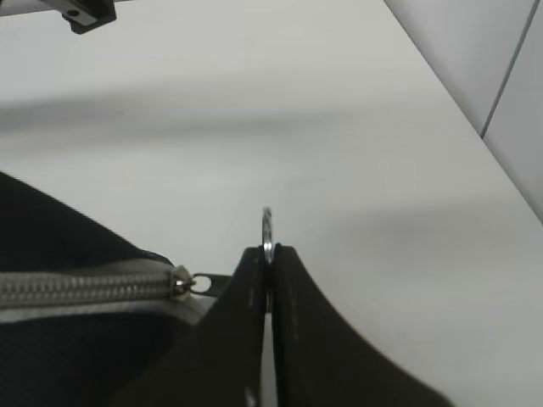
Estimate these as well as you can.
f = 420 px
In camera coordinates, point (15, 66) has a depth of 0.572 metres.
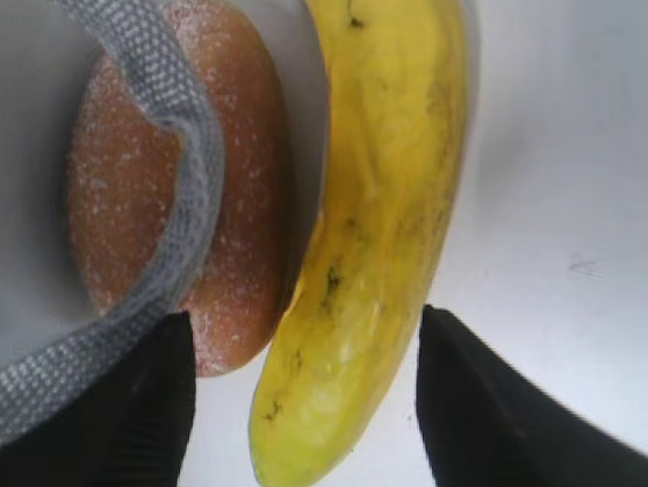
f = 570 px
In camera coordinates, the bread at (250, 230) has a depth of 0.157 metres.
